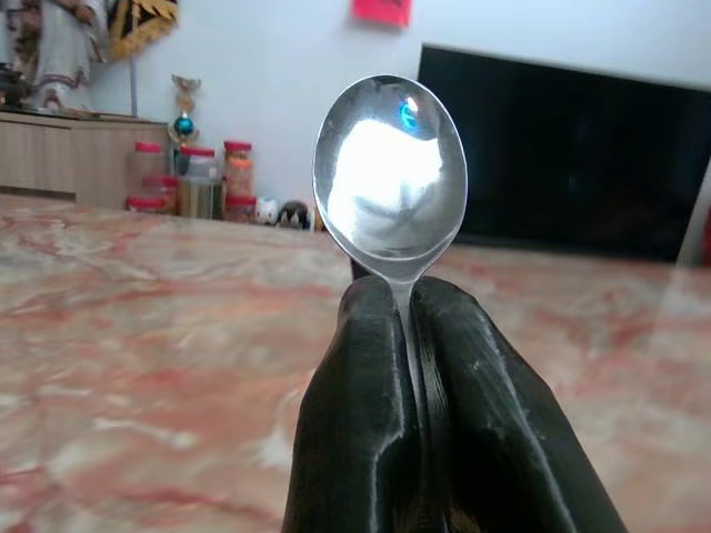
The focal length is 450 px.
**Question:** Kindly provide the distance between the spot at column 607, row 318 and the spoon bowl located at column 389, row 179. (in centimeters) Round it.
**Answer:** 63 centimeters

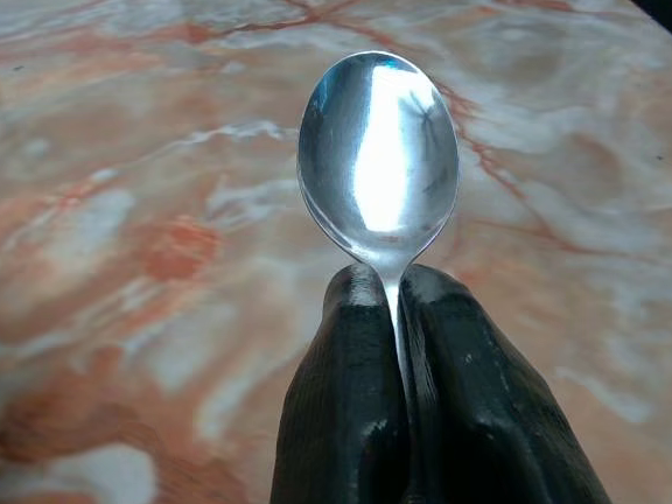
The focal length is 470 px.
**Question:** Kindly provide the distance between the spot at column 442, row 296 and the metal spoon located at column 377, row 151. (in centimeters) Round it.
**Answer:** 5 centimeters

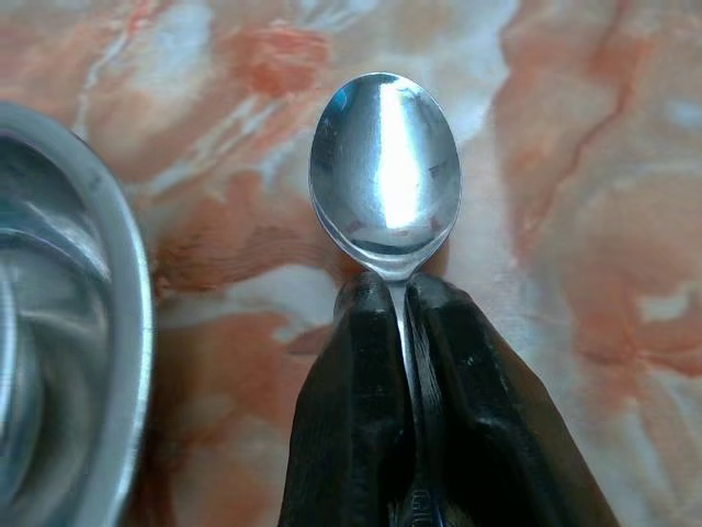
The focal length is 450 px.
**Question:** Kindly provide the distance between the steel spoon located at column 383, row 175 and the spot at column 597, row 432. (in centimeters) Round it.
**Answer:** 8 centimeters

